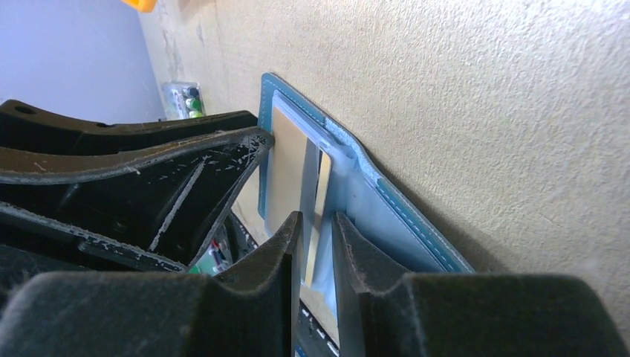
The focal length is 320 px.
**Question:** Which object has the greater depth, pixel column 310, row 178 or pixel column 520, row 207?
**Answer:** Pixel column 310, row 178.

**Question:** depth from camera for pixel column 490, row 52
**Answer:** 7.5 centimetres.

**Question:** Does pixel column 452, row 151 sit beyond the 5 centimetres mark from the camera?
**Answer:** Yes.

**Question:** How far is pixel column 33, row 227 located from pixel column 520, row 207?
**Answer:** 17.0 centimetres.

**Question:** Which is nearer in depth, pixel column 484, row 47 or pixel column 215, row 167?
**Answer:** Pixel column 484, row 47.

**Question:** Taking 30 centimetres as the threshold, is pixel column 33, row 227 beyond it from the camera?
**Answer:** No.

